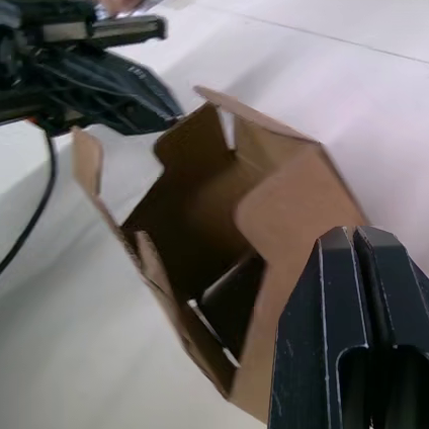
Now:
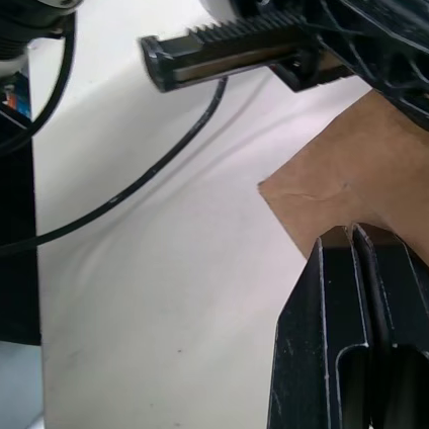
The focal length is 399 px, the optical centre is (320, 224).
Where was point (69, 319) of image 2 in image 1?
out of view
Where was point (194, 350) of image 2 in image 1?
[91, 390]
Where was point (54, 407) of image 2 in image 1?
out of view
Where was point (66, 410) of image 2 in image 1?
out of view
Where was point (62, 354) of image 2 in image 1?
out of view
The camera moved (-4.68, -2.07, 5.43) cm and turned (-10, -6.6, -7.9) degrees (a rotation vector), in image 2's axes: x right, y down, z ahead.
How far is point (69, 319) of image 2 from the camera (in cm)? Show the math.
Match in image 1: out of view, so can't triangulate
Depth: about 20.4 cm
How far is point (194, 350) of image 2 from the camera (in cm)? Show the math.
Match in image 1: (91, 390)
Lens distortion: small
Without the rotation = (91, 390) rotated by (10, 6.6, 7.9) degrees = (144, 280)
Parallax in y = 280 - 350 = -70 px
Pixels from centre = 280 - 224 = 56 px
Depth = (focal length * move down - pixels from centre * move ahead) / parallax = (399 * (-2.07) - 56 * 5.43) / (-70) = (-825.93 - 304.08) / (-70) = -1130.01 / (-70) = 16.1 cm
